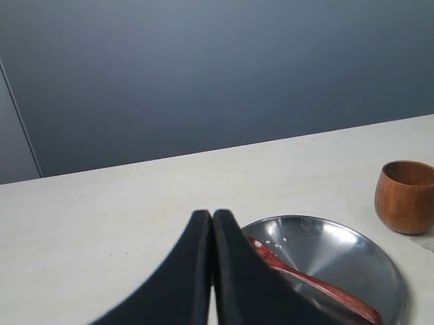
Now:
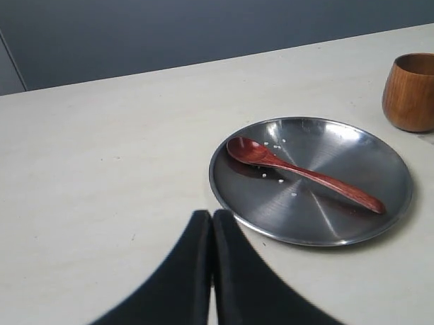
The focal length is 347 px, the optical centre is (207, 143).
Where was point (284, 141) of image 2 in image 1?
[284, 239]
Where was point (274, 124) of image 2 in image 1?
[274, 223]
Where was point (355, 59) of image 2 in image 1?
[348, 152]
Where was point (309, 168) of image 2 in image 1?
[309, 271]
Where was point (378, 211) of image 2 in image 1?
[374, 322]
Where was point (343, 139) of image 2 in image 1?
[340, 240]
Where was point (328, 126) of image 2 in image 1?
[325, 226]
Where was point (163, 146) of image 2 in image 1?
[170, 242]
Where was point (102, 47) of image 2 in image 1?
[114, 129]
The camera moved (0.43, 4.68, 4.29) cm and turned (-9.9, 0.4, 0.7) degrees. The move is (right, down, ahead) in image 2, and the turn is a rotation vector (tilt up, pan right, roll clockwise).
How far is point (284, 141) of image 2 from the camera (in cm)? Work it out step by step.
Same point in image 1: (284, 239)
Lens distortion: small
Corrected for the turn = (284, 239) rotated by (9.9, -0.4, -0.7) degrees = (280, 176)
Shift in y = 176 − 141 = 35 px
Pixels from centre = 176 − 143 = 33 px
Depth = (focal length × move down − pixels from centre × move ahead) / shift = (347 × 4.68 − 33 × 4.29) / 35 = (1623.96 − 141.57) / 35 = 1482.39 / 35 = 42.4 cm
